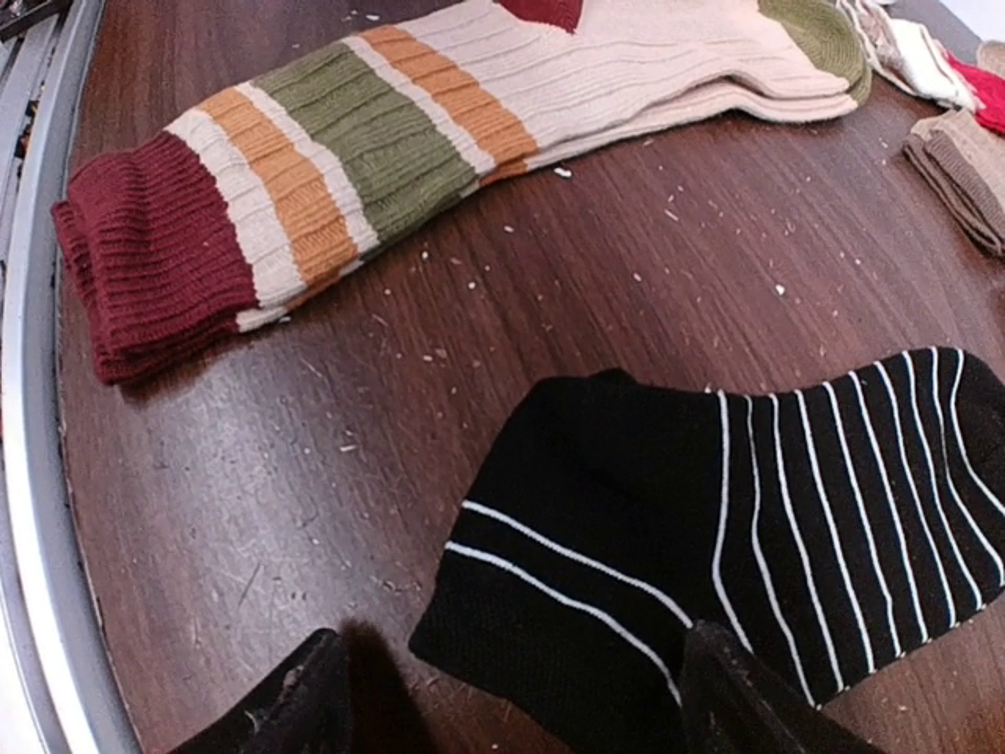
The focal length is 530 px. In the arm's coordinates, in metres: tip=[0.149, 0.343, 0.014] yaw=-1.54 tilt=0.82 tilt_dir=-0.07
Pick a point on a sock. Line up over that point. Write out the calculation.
Sock: pixel (822, 522)
Spot straight below the gripper: (518, 659)
Error right in the image: about 0.075 m
Error up in the image: about 0.024 m
Image right, in the arm's axes = (cos(yaw), sin(yaw)) = (cos(-1.54), sin(-1.54)) = (0.031, -1.000)
Image up, in the arm's axes = (-sin(yaw), cos(yaw)) = (1.000, 0.031)
Move = error right * image right + error up * image up = 0.075 * (0.031, -1.000) + 0.024 * (1.000, 0.031) = (0.026, -0.074) m
New position = tip + move = (0.149, 0.343) + (0.026, -0.074) = (0.175, 0.269) m
Distance to move = sqrt(0.026^2 + (-0.074)^2) = 0.078 m
Lined up before moving (within 0.02 m)? 0.078 >= 0.02, so no
